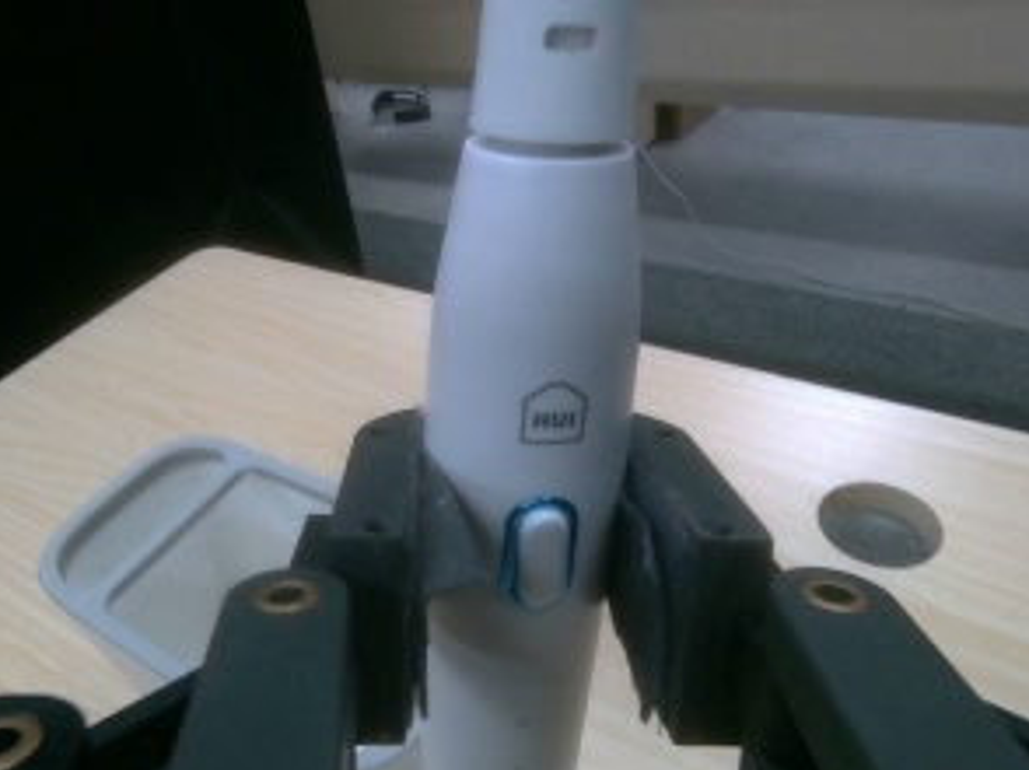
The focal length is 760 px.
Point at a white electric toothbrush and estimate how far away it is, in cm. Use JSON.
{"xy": [533, 341], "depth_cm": 8.1}
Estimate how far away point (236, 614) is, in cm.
6.6
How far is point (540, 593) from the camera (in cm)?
9.0
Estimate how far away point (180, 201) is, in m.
1.371
